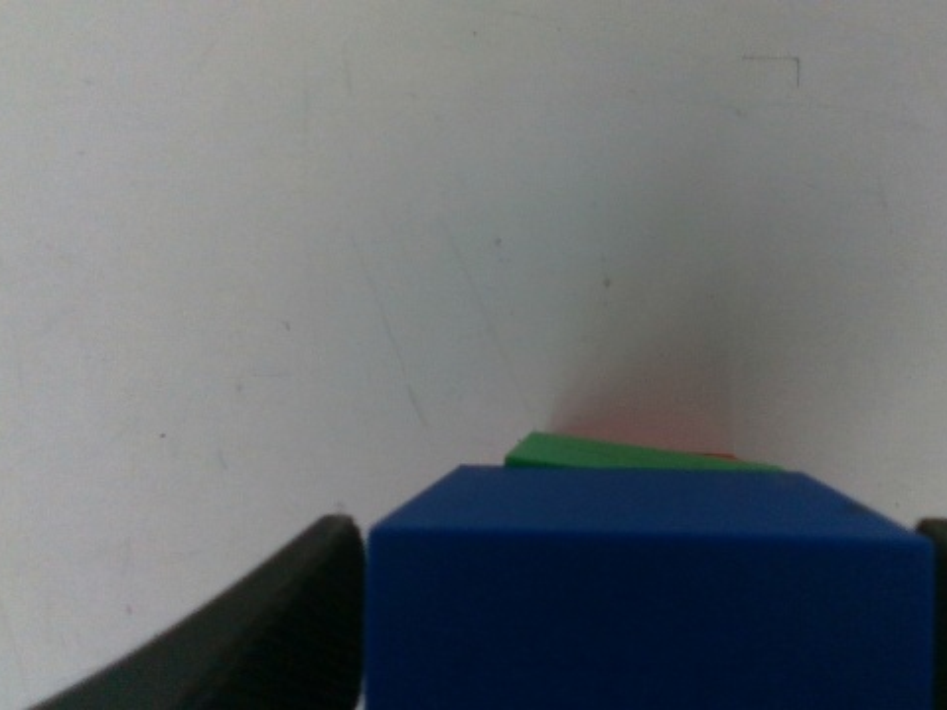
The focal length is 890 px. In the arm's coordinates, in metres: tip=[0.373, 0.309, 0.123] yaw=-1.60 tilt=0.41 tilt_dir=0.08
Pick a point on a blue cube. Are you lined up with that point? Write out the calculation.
Blue cube: at (648, 592)
Going straight down, the gripper lands at: (628, 591)
Offset right in the image ≈ 0.002 m
Offset up in the image ≈ 0.003 m
Image right, in the arm's axes = (cos(yaw), sin(yaw)) = (cos(-1.60), sin(-1.60)) = (-0.029, -1.000)
Image up, in the arm's axes = (-sin(yaw), cos(yaw)) = (1.000, -0.029)
Move = offset right × image right + offset up × image up = 0.002 × (-0.029, -1.000) + 0.003 × (1.000, -0.029) = (0.003, -0.002) m
New position = tip + move = (0.373, 0.309) + (0.003, -0.002) = (0.376, 0.307) m
Distance to move = √(0.003² + (-0.002)²) = 0.004 m
Lined up (within 0.02 m)? 0.004 < 0.02, so yes
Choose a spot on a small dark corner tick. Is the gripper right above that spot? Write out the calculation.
Small dark corner tick: at (798, 60)
Going straight down, the gripper lands at: (628, 591)
Offset right in the image ≈ 0.046 m
Offset up in the image ≈ 0.117 m
Image right, in the arm's axes = (cos(yaw), sin(yaw)) = (cos(-1.60), sin(-1.60)) = (-0.029, -1.000)
Image up, in the arm's axes = (-sin(yaw), cos(yaw)) = (1.000, -0.029)
Move = offset right × image right + offset up × image up = 0.046 × (-0.029, -1.000) + 0.117 × (1.000, -0.029) = (0.116, -0.049) m
New position = tip + move = (0.373, 0.309) + (0.116, -0.049) = (0.489, 0.260) m
Distance to move = √(0.116² + (-0.049)²) = 0.126 m
Lined up (within 0.02 m)? 0.126 ≥ 0.02, so no
